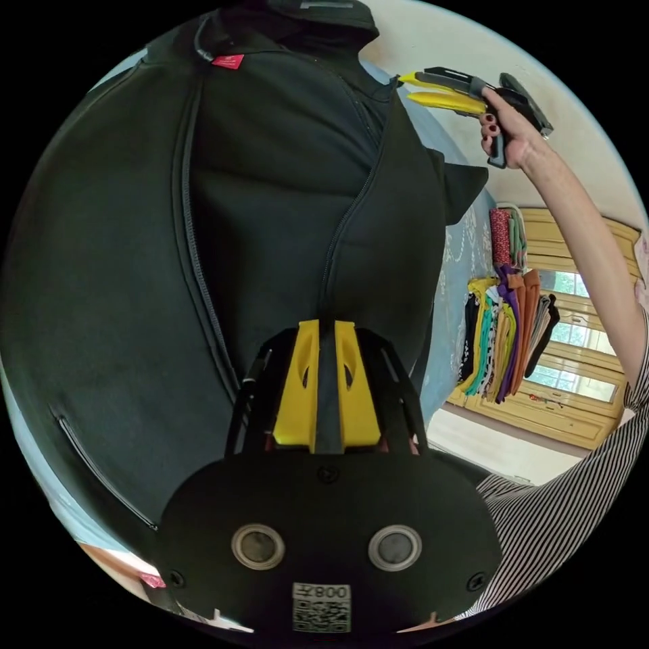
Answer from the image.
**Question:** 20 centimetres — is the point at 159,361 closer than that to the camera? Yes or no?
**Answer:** Yes

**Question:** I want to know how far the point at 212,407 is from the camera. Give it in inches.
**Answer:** 5.0 inches

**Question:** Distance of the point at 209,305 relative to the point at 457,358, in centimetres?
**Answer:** 59.3 centimetres

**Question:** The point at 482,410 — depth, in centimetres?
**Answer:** 124.1 centimetres

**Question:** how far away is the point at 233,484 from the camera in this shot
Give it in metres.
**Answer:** 0.042 metres

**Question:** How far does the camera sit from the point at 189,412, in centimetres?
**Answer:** 11.6 centimetres

